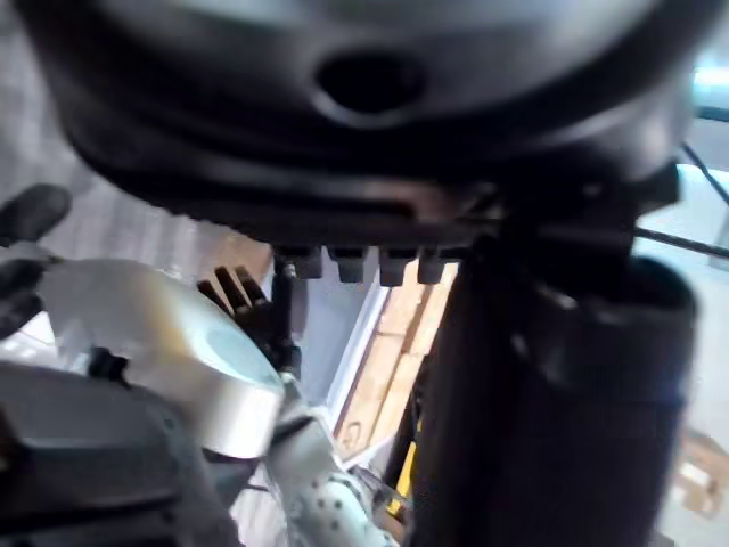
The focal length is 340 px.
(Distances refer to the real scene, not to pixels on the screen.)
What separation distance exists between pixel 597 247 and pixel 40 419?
0.117 meters

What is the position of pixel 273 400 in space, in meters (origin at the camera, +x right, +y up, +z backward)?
(-0.064, -0.066, -0.206)

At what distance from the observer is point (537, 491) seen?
0.056m

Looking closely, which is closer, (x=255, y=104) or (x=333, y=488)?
(x=255, y=104)

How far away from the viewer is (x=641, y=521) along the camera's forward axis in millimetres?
52

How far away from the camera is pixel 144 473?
0.290ft

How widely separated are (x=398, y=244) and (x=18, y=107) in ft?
2.686

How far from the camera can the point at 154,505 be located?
0.089 metres

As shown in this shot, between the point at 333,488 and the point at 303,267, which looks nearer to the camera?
the point at 303,267

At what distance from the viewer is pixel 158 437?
0.327 ft

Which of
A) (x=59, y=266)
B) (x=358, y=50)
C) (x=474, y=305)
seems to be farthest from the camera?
(x=59, y=266)

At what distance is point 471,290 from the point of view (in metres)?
0.064

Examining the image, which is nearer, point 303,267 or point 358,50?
point 358,50

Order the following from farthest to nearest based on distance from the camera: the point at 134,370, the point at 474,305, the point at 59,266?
the point at 59,266 > the point at 134,370 > the point at 474,305

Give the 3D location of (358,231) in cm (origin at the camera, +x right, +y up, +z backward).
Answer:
(-0.4, 1.3, -7.3)

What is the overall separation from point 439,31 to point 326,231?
43 millimetres

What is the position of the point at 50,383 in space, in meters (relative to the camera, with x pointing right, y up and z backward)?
(-0.084, -0.023, -0.087)

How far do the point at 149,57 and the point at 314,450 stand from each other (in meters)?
0.277

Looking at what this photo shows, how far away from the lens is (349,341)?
0.622 metres

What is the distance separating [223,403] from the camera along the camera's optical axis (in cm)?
18.4

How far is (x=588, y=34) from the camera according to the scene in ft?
0.117

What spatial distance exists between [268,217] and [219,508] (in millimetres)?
103

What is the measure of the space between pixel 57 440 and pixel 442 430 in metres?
0.083
